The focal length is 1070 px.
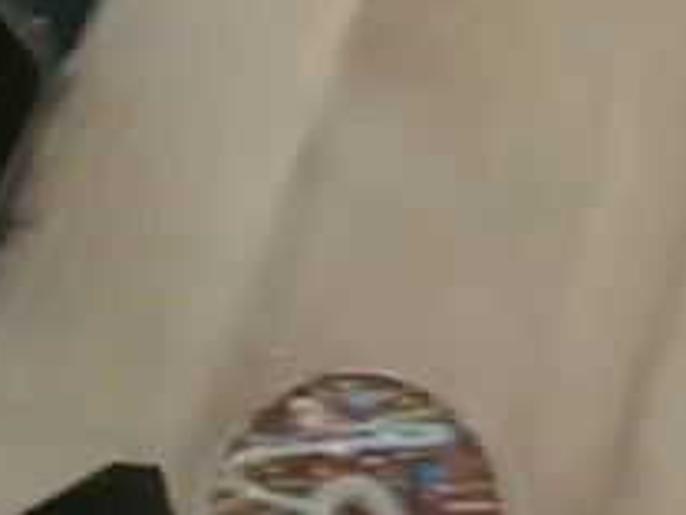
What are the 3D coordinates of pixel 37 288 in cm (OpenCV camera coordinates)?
(-5.0, 0.5, 18.1)

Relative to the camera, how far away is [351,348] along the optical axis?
17.7cm

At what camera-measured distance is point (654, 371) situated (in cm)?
17.4

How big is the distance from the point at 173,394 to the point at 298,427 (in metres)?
0.03

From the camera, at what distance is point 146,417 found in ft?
0.57

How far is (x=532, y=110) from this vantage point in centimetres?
18.6

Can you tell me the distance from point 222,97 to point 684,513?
0.10 metres

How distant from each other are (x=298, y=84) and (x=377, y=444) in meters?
0.07

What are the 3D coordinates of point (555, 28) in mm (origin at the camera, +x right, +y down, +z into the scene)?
(38, -40, 190)

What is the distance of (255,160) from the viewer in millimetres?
186

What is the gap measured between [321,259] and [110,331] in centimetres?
3.7

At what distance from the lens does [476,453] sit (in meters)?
0.16

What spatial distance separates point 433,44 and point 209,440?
7.8 centimetres

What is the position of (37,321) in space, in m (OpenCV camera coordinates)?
(-0.050, 0.011, 0.180)

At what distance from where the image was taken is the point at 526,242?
18.0cm

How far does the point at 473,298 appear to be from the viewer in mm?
178

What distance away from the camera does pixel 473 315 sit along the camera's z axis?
6.98 inches

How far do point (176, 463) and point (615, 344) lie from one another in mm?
74
